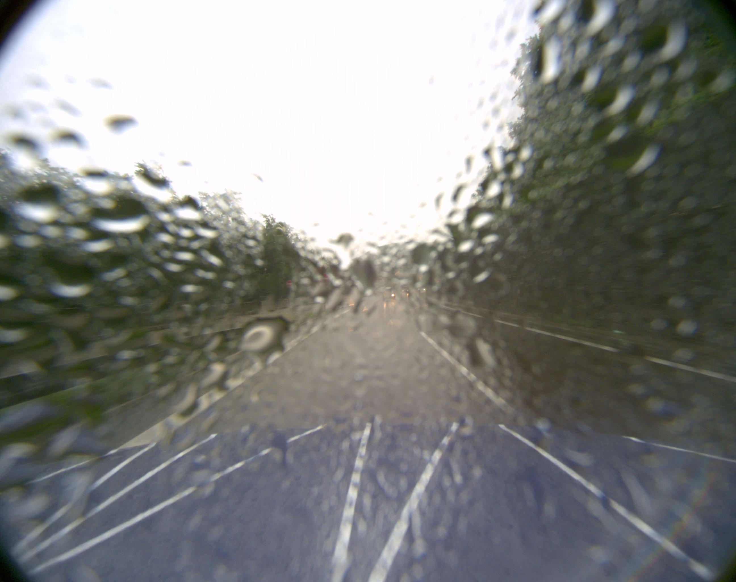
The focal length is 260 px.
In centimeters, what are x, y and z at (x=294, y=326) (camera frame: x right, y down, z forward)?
(-323, 138, 1107)

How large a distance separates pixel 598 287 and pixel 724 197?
3430mm

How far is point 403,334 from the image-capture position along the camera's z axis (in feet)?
31.3

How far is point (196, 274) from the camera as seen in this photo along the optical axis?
71.6 ft

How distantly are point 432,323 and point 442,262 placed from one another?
103 ft

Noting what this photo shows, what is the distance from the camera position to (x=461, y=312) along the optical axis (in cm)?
1765

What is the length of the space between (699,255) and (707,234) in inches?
19.1

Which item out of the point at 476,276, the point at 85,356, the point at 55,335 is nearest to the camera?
the point at 85,356

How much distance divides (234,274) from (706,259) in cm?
3488

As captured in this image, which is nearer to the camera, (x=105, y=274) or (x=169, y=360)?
(x=169, y=360)

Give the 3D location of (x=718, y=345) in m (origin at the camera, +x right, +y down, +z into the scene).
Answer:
(7.23, 1.07, 5.36)

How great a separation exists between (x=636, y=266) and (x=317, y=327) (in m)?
11.1

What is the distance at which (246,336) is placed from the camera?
731 cm

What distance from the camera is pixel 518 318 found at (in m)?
12.4

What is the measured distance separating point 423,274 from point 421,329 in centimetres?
785

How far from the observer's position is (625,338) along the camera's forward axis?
283 inches

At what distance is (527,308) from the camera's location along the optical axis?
12.3 m

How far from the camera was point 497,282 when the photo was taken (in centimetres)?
1637

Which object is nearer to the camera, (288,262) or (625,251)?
(625,251)

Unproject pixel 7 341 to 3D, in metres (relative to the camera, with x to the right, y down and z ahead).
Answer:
(-11.23, 1.46, 8.02)

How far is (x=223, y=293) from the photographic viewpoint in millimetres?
25695

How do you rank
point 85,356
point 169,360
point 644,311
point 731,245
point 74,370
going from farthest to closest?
point 85,356
point 644,311
point 74,370
point 731,245
point 169,360
